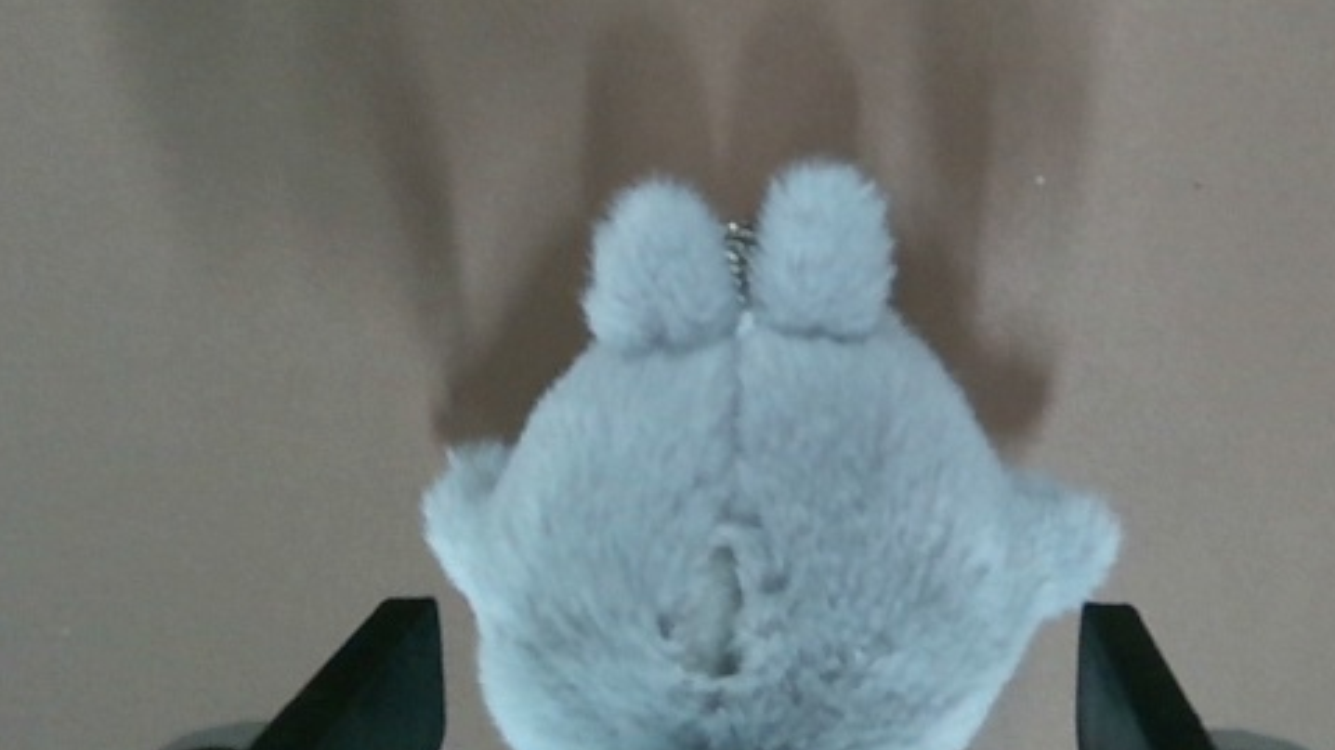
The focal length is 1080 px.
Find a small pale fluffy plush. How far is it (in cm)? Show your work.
Location: (753, 567)
Endpoints: (497, 719), (957, 389)
Span in pixels = √((957 - 497)² + (719 - 389)²) = 566 px
Actual span ≈ 8.0 cm
Depth = focal length × actual span / span in pixels = 1080 × 8.0 / 566 = 15.3 cm
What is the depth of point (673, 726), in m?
0.141
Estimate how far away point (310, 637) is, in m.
0.217
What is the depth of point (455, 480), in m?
0.181
